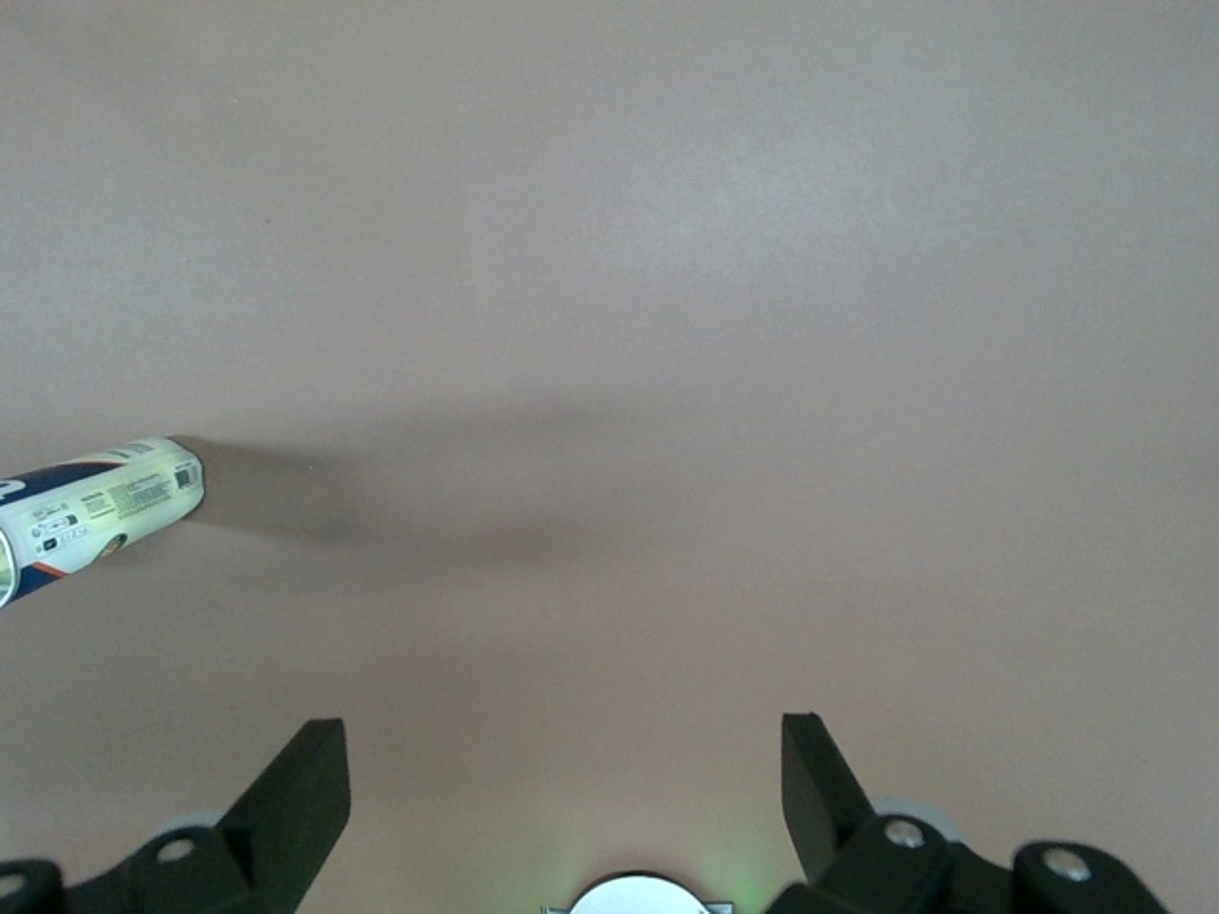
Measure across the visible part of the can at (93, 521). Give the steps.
Actual size ≈ 6.9 cm
Endpoints: (66, 464), (109, 553)
Size in pixels = √((109 - 66)² + (553 - 464)²) = 99 px
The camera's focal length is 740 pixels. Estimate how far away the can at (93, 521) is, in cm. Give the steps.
Depth = focal length × actual size / size in pixels = 740 × 6.9 / 99 = 51.6 cm
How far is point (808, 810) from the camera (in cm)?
13.0
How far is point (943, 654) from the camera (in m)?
0.643
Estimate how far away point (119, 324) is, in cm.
60.0
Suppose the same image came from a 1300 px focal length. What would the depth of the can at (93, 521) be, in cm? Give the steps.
Depth = focal length × actual size / size in pixels = 1300 × 6.9 / 99 = 90.6 cm
